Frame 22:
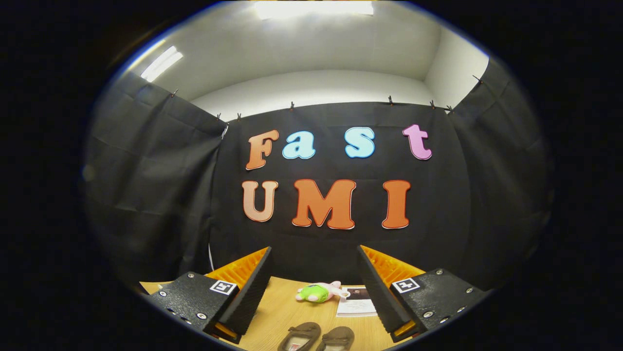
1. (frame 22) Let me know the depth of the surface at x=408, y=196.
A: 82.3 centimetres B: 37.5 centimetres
A: 82.3 centimetres
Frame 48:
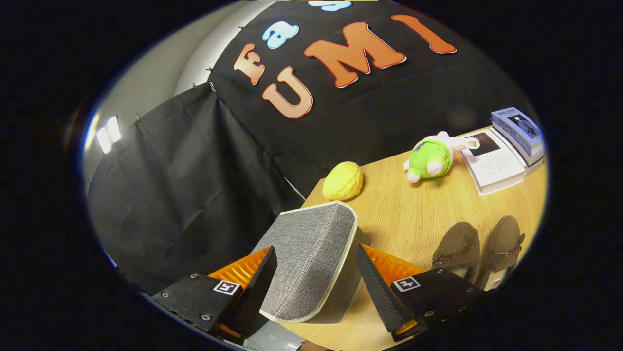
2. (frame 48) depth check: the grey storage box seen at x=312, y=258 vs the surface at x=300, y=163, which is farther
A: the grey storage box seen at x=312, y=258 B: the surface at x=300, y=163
B: the surface at x=300, y=163
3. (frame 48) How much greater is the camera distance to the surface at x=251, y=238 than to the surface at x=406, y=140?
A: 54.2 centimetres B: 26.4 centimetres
B: 26.4 centimetres
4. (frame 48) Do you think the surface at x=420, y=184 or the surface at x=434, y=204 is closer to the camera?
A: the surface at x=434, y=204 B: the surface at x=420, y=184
A: the surface at x=434, y=204
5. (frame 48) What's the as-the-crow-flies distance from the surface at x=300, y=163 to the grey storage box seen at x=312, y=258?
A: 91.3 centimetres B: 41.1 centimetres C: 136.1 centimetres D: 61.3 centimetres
A: 91.3 centimetres
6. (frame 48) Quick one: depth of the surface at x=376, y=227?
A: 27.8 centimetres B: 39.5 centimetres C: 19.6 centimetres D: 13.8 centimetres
B: 39.5 centimetres
